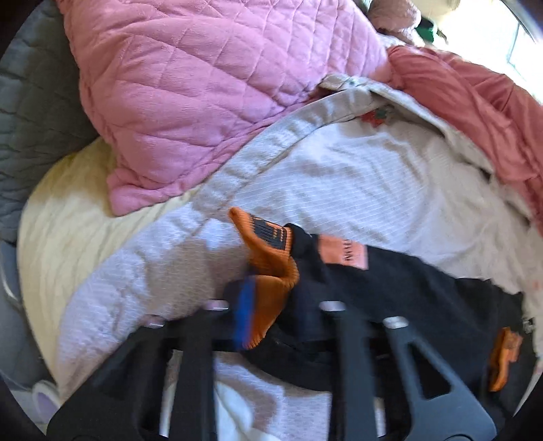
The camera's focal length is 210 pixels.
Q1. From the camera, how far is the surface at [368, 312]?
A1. 13.0 cm

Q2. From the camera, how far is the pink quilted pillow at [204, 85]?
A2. 16.8 cm

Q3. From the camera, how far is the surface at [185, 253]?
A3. 14.1 cm

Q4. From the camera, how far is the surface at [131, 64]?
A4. 11.4 cm

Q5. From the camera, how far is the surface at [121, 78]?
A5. 11.8 cm

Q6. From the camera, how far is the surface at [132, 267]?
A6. 13.1 cm

